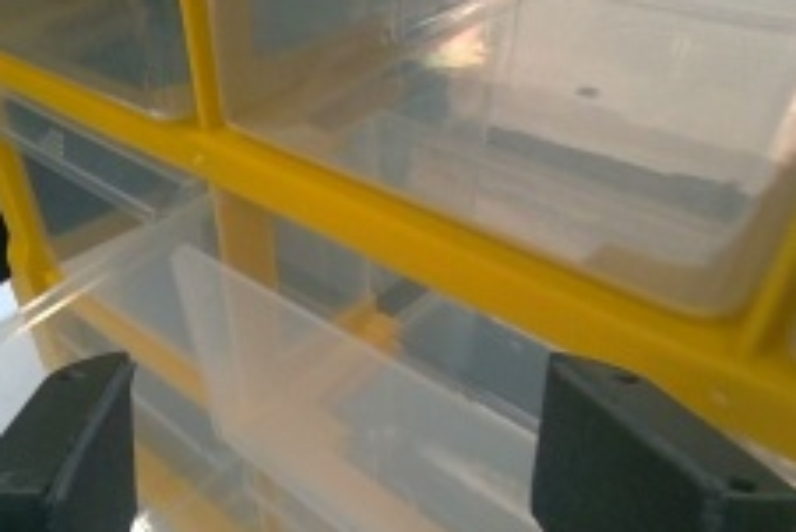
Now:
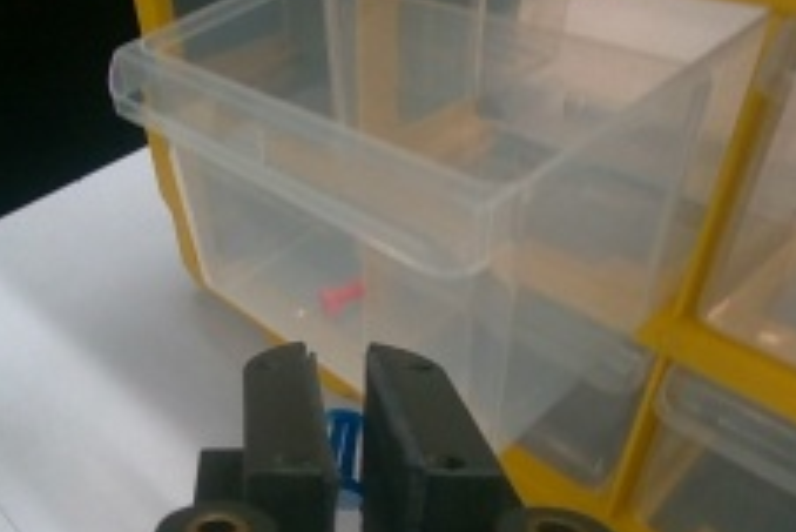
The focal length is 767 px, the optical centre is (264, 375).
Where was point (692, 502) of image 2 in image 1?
out of view
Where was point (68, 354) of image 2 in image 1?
out of view
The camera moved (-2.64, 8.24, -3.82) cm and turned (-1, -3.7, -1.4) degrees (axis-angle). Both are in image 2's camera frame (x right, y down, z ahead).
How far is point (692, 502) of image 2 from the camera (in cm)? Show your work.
In image 1: out of view, so can't triangulate
Depth ≈ 25.1 cm
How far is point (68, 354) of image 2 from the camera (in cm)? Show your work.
In image 1: out of view, so can't triangulate
Depth ≈ 42.0 cm
